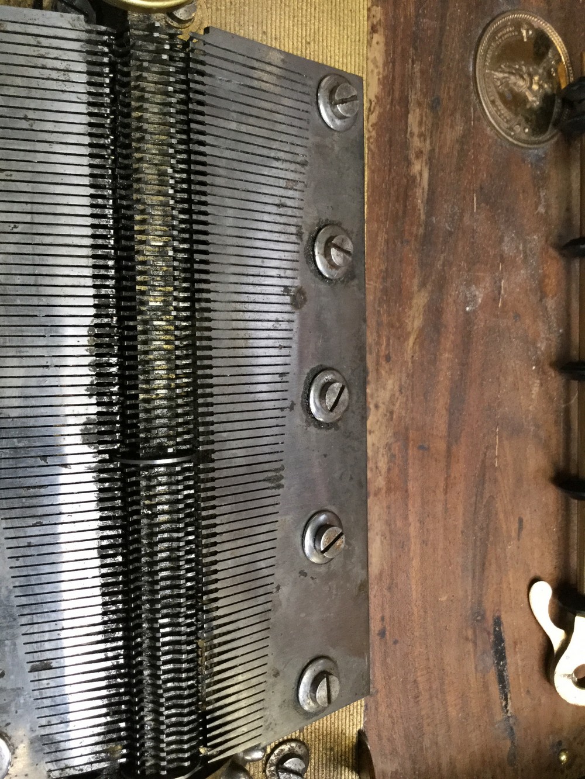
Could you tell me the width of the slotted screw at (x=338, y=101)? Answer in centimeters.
1.2 cm

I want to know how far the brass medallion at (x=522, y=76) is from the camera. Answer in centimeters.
23.3 cm

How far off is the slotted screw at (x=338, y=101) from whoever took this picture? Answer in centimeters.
19.6 cm

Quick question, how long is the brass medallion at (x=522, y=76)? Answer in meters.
0.034 m

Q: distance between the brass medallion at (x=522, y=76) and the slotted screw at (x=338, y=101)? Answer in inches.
2.5 in

